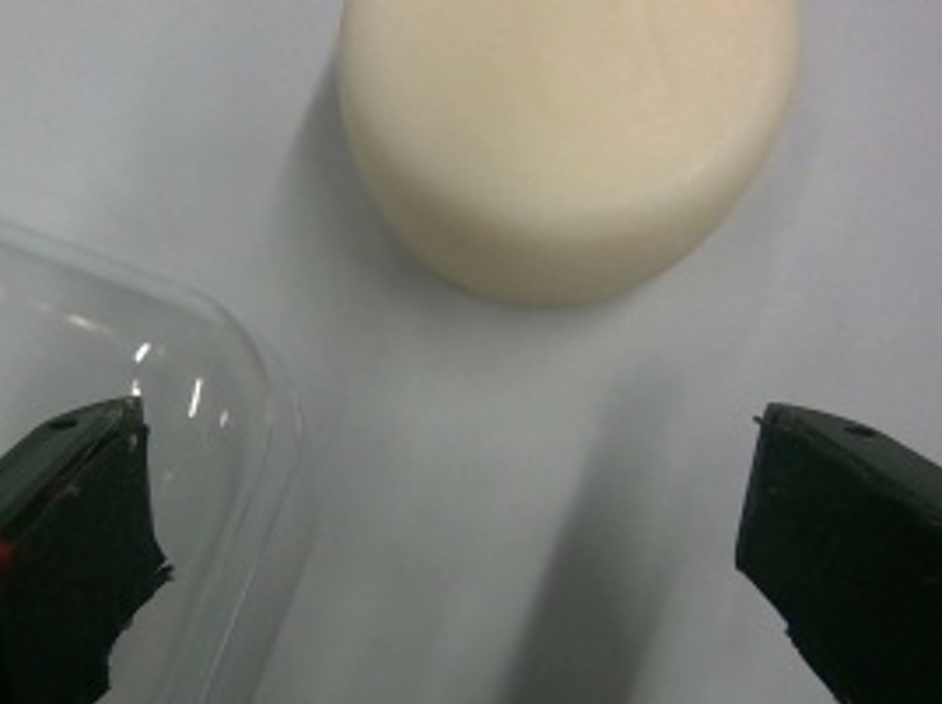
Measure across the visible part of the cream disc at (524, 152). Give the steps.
Real span ≈ 5.5 cm
Edge pixels: (351, 152), (765, 152)
Span in the image = 765 − 351 = 414 px
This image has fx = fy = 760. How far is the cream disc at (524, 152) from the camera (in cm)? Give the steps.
Distance from the camera = focal length × real span ÷ span in the image = 760 × 5.5 ÷ 414 = 10.1 cm
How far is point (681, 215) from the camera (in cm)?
9.9
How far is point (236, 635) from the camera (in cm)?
13.6
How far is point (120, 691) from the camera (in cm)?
13.7
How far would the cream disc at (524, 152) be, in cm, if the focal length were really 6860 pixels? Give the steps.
Distance from the camera = focal length × real span ÷ span in the image = 6860 × 5.5 ÷ 414 = 91.1 cm
